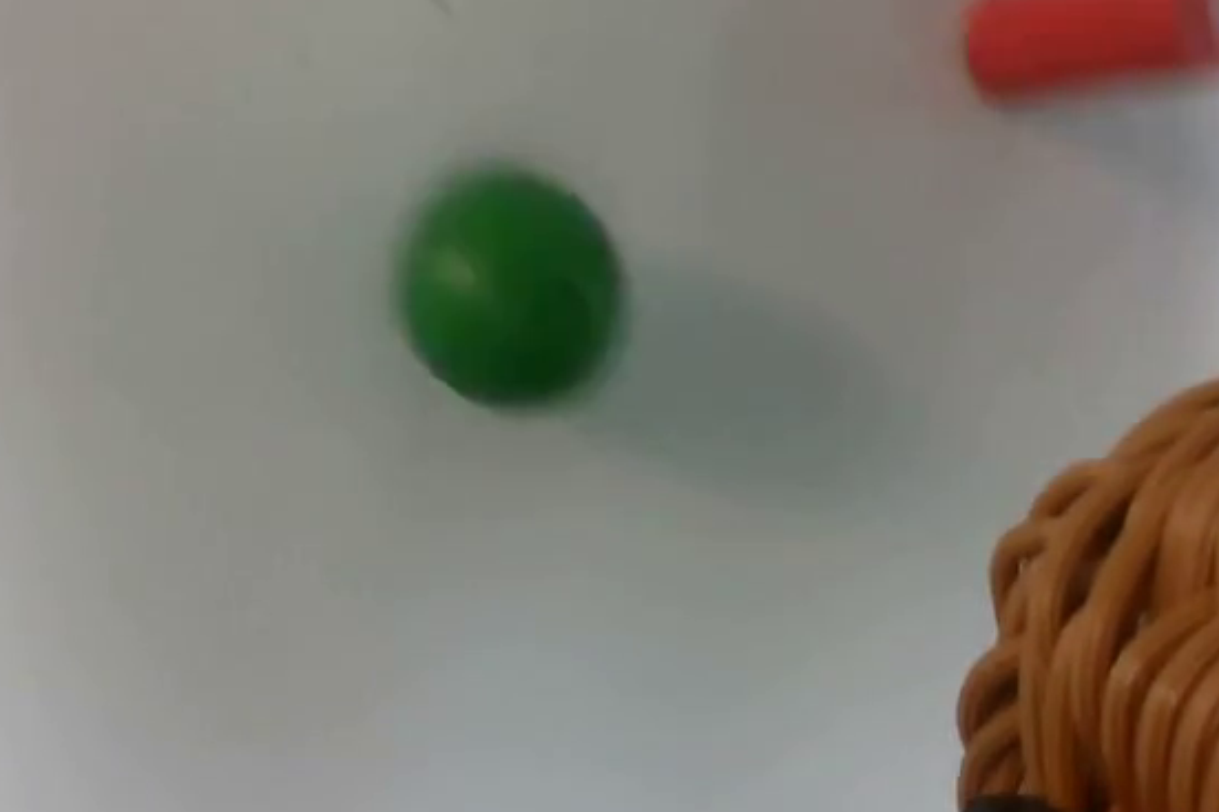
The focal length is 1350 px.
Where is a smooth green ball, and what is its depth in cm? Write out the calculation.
Location: (512, 286)
Endpoints: (511, 167), (511, 406)
Apparent size = 406 - 167 = 239 px
Real size ≈ 4.5 cm
Distance from the camera = focal length * real size / apparent size = 1350 * 4.5 / 239 = 25.4 cm
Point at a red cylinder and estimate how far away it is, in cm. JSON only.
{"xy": [1102, 25], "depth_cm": 31.1}
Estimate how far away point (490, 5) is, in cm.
27.6
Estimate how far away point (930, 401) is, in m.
0.354
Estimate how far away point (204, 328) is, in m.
0.257
